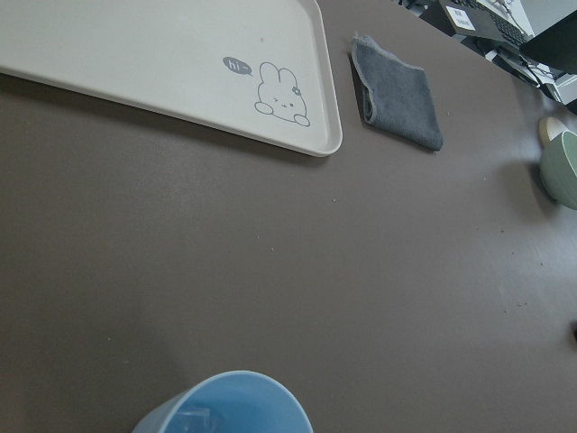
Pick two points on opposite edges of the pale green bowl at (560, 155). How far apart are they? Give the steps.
True span ≈ 10.0 cm
Edges: (558, 135), (558, 200)
Span in the image = 200 - 135 = 65 px
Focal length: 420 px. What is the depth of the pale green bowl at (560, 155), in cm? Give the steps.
Distance from the camera = focal length · true span / span in the image = 420 · 10.0 / 65 = 64.6 cm
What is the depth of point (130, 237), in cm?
26.2
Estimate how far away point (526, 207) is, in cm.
59.7
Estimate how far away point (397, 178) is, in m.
0.448
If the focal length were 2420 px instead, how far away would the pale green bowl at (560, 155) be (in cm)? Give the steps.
Distance from the camera = focal length · true span / span in the image = 2420 · 10.0 / 65 = 372.3 cm
